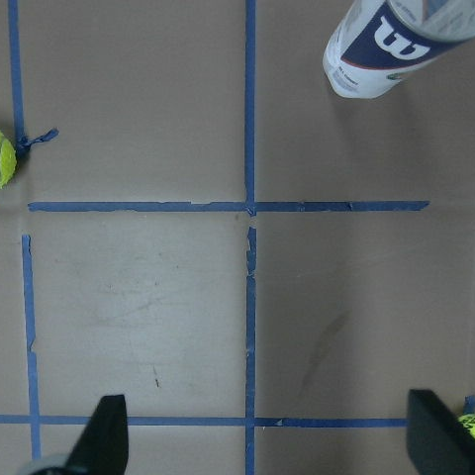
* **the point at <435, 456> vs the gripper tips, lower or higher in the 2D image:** lower
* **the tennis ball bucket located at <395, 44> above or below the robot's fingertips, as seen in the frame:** above
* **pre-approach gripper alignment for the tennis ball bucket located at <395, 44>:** right by 93 millimetres and up by 166 millimetres
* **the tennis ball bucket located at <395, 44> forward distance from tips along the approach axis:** 144 millimetres
